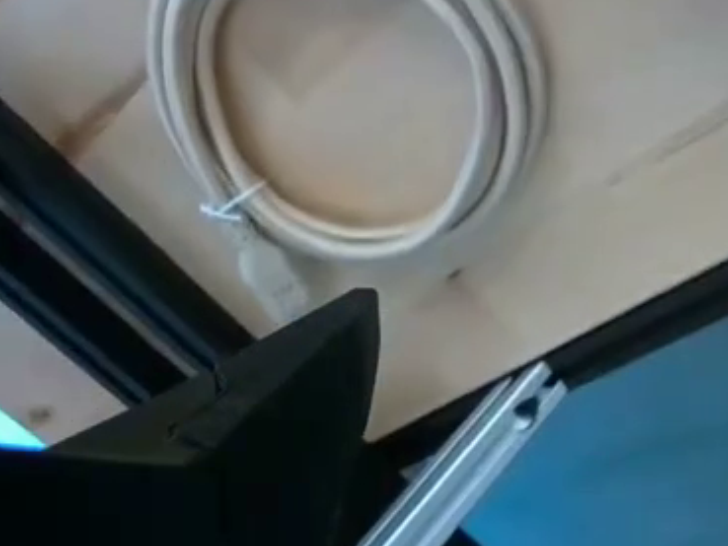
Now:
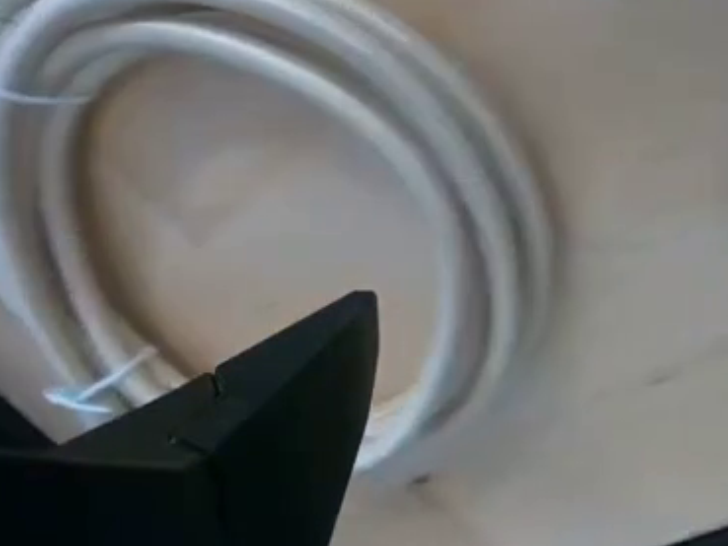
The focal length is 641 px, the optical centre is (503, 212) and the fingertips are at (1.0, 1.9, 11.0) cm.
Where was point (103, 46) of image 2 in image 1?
out of view
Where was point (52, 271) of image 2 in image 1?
[202, 120]
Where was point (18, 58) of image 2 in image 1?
out of view
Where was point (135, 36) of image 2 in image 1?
out of view
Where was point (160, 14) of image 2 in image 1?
out of view
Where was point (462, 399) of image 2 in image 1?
[481, 201]
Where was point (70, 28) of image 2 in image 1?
out of view
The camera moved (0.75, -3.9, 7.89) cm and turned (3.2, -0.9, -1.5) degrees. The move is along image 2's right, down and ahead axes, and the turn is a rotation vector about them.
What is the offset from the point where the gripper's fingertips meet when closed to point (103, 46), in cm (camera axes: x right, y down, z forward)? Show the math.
In image 1: out of view, so can't triangulate
Estimated depth ≈ 13.3 cm
Right of the camera = (x - centre x) * depth / focal length = (103 - 503) * 13.3 / 641 = -8.3 cm
Down from the camera = (y - centre y) * depth / focal length = (46 - 212) * 13.3 / 641 = -3.4 cm
Offset = (right, down, depth) - fingertips = (-8.3, -3.4, 13.3) - (1.0, 1.9, 11.0) = (-9.3, -5.3, 2.3) cm
Between the fingers? no
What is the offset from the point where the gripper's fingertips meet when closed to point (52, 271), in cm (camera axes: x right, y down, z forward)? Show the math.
In image 1: (202, 120)
Lens distortion: small
With the camera's turn undone = (202, 120) rotated by (-3.2, 0.9, 1.5) degrees = (218, 149)
Shift in x = 218 - 52 = 166 px
Pixels from centre = 218 - 503 = -285 px
Depth = (focal length * move right - pixels from centre * move ahead) / shift = (641 * 0.75 - (-285) * 7.89) / 166 = (480.75 - (-2248.65)) / 166 = 2729.4 / 166 = 16.4 cm
Right of the camera ≈ -11.7 cm
Down from the camera ≈ 1.5 cm
Offset = (right, down, depth) - fingertips = (-11.7, 1.5, 16.4) - (1.0, 1.9, 11.0) = (-12.7, -0.4, 5.4) cm
Between the fingers? no
